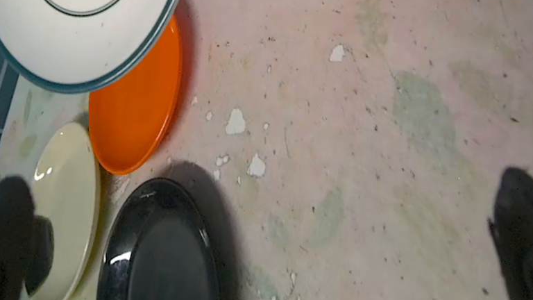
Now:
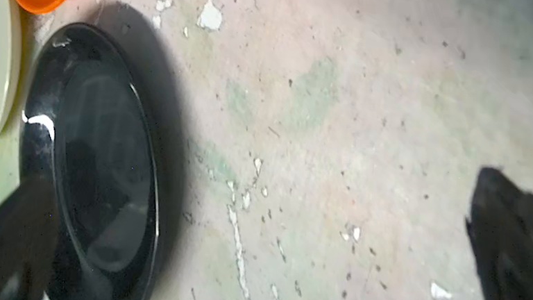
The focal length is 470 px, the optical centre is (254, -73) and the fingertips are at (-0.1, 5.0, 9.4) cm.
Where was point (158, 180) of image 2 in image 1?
out of view
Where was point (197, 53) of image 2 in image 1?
[247, 196]
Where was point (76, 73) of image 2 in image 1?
[152, 223]
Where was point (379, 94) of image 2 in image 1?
[369, 209]
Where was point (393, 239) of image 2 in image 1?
out of view
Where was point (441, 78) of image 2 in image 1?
[403, 192]
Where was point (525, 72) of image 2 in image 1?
[445, 182]
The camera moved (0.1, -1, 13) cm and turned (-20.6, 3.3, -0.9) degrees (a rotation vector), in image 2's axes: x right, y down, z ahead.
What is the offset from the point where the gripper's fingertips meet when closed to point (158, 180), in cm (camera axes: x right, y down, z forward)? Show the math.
Match in image 1: out of view, so can't triangulate
Depth: about 21.9 cm
Right of the camera: about -4.5 cm
Down from the camera: about 11.0 cm
Offset = (right, down, depth) - fingertips = (-4.5, 11.0, 21.9) - (-0.1, 5.0, 9.4) = (-4.4, 6.0, 12.5) cm
Between the fingers? no
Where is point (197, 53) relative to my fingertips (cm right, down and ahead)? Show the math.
Match in image 1: (247, 196)
Lens distortion: small, but non-square pixels can throw off triangulation
Depth: about 22.8 cm
Right of the camera: about -2.8 cm
Down from the camera: about 5.7 cm
Offset = (right, down, depth) - fingertips = (-2.8, 5.7, 22.8) - (-0.1, 5.0, 9.4) = (-2.7, 0.7, 13.4) cm
Between the fingers? no
